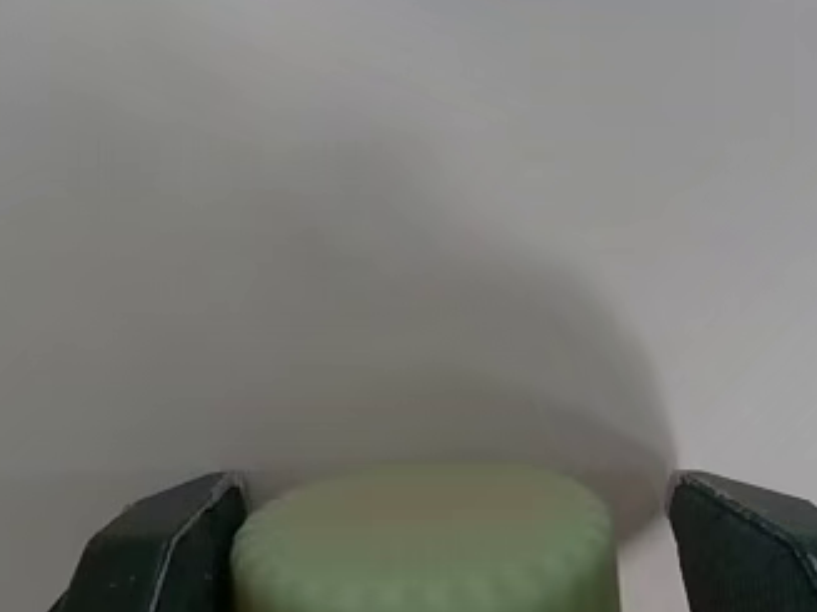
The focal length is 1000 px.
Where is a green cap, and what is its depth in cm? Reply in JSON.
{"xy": [415, 600], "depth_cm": 8.1}
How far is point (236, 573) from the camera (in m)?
0.094
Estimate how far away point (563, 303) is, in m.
0.102
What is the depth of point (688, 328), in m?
0.103
